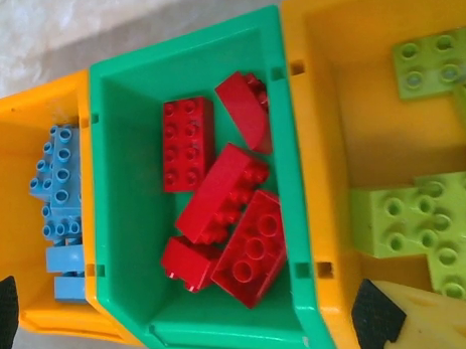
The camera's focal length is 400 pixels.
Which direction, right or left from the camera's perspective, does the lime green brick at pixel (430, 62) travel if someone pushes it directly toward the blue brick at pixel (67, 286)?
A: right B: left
B
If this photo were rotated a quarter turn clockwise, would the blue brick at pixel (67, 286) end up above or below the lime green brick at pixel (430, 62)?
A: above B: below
A
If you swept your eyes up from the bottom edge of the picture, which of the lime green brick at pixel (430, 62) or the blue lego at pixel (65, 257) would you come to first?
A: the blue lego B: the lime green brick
A
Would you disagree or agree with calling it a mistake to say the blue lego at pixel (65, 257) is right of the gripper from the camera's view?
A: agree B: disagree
A
